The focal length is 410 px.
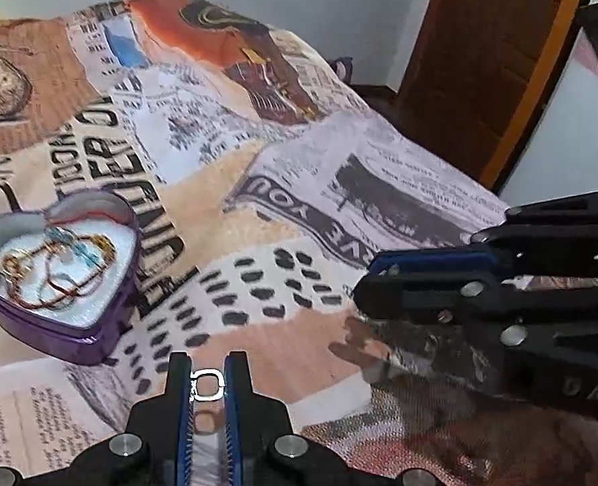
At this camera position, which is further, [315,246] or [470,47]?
[470,47]

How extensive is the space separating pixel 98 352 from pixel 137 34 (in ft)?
2.044

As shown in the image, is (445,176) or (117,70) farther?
(117,70)

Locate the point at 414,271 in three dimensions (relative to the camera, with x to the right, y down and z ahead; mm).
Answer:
(46, 11, 160)

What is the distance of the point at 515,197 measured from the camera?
120.6 centimetres

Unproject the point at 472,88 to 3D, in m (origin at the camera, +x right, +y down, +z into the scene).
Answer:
(0.877, -0.737, 1.791)

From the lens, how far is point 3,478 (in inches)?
2.10

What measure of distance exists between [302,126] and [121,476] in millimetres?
381

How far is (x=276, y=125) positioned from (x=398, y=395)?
0.960 feet

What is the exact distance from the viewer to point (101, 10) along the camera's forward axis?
0.640m

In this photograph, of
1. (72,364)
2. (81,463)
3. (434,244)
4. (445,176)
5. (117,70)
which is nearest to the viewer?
(81,463)

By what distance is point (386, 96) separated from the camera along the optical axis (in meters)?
2.250

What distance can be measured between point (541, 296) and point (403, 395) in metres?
0.082

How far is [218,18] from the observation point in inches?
25.31

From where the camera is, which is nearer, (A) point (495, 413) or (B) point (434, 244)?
(A) point (495, 413)

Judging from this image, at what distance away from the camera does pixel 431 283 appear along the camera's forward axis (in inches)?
5.60

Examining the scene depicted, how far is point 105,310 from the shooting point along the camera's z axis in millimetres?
179

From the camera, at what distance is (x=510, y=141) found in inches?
44.89

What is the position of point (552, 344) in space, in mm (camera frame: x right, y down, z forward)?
(70, 25, 94)

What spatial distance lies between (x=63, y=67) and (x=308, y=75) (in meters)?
0.374

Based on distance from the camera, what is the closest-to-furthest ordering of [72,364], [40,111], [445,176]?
[72,364] < [445,176] < [40,111]

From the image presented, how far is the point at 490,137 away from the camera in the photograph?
70.00 inches

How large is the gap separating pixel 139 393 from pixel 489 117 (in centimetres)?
199.2
